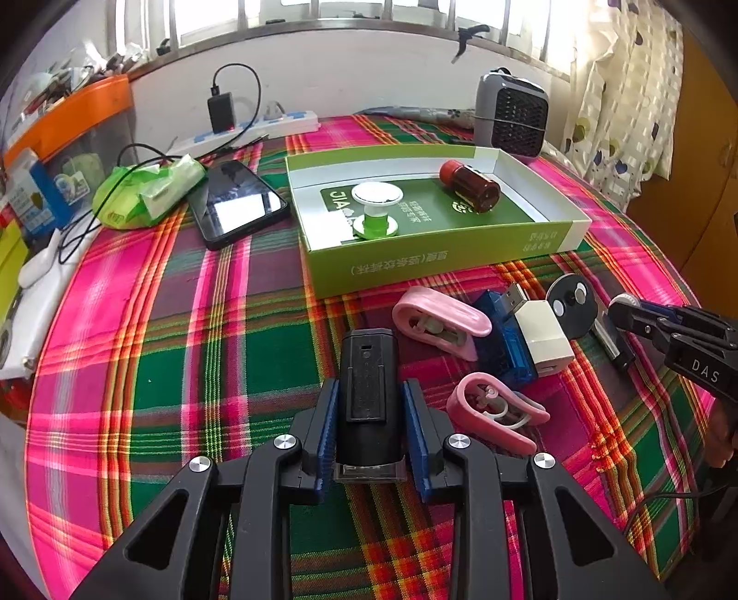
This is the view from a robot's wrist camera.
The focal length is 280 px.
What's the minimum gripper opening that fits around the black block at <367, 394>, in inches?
0.9 inches
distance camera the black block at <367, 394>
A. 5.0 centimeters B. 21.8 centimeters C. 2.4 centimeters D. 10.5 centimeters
D.
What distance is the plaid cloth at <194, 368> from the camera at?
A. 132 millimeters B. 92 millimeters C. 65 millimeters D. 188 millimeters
A.
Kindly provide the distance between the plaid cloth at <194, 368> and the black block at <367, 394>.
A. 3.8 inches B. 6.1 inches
A.
